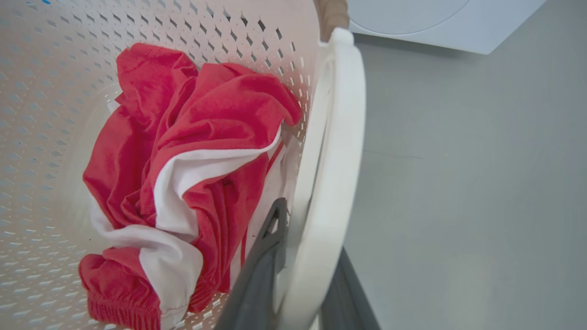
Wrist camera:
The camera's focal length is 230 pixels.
Please report the distance between the lens and point (453, 239). Tell me briefly. Estimated at 21 cm.
For this image, determine the depth of point (453, 209). Answer in a sentence. Its depth is about 22 cm.
Which is farther out, point (128, 212) or point (397, 298)? Answer in a sentence. It's point (397, 298).
Does point (121, 145) or point (398, 98) sit farther from the camera? Answer in a sentence. Point (398, 98) is further away.
I'd like the distance from the camera to point (443, 16). Answer in a sentence. That's 16 cm.
Length of the straight line joining point (453, 209) and point (397, 298)? Tell me briefly. ~10 cm
